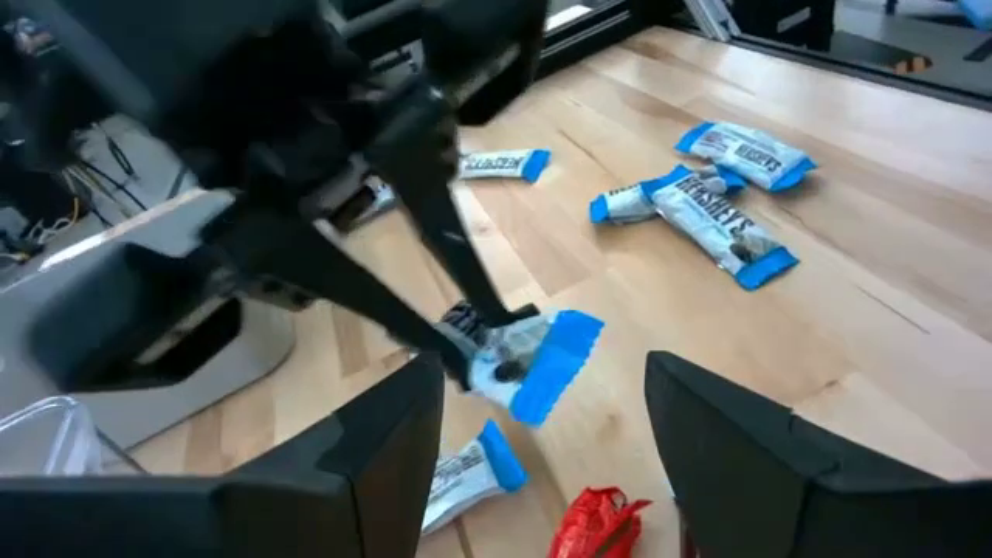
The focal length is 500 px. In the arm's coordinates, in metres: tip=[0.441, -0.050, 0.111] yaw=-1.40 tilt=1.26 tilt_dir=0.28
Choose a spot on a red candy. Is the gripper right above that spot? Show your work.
Red candy: at (597, 533)
Going straight down, the gripper lands: below the image
Gap right in the image ~ -0.008 m
Gap up in the image ~ 0.007 m
Image right, in the arm's axes = (cos(yaw), sin(yaw)) = (cos(-1.40), sin(-1.40)) = (0.170, -0.985)
Image up, in the arm's axes = (-sin(yaw), cos(yaw)) = (0.985, 0.170)
Move = gap right * image right + gap up * image up = -0.008 * (0.170, -0.985) + 0.007 * (0.985, 0.170) = (0.006, 0.009) m
Target = tip + move = (0.441, -0.050) + (0.006, 0.009) = (0.447, -0.041) m
Distance to move = sqrt(0.006**2 + 0.009**2) = 0.011 m
Lined up (within 0.02 m)? 0.011 < 0.02, so yes
